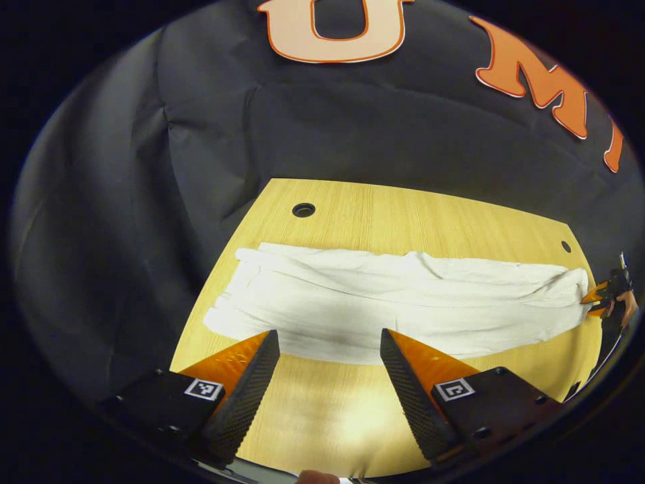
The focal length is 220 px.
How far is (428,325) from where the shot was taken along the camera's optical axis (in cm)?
30.4

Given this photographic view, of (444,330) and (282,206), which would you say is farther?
(282,206)

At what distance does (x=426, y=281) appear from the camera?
368 mm

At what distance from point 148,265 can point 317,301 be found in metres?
0.520

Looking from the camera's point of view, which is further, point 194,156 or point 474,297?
point 194,156

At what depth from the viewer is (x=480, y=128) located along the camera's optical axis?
0.336 meters

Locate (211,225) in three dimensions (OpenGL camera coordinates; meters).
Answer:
(-0.328, 0.056, -0.574)

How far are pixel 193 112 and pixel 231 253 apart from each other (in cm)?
41.5

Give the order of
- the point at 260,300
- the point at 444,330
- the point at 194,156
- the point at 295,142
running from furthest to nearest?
1. the point at 295,142
2. the point at 194,156
3. the point at 260,300
4. the point at 444,330

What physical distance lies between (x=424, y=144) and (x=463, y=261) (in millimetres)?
334

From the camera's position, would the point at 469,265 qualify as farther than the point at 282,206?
No

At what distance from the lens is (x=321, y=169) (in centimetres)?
61.3

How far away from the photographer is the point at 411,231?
1.578 feet

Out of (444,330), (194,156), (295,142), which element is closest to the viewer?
(444,330)

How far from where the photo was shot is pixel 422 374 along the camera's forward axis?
0.077 m

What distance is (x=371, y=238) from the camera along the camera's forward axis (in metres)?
0.470

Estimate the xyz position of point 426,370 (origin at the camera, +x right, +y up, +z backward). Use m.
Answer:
(0.052, -0.073, -0.080)

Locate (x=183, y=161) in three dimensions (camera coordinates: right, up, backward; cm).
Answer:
(-36.5, 24.0, -44.0)

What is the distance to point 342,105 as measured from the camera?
406 millimetres

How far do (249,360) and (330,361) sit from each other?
0.762ft

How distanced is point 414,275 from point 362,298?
11.7 centimetres

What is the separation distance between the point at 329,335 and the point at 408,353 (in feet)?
0.767

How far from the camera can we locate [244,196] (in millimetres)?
607
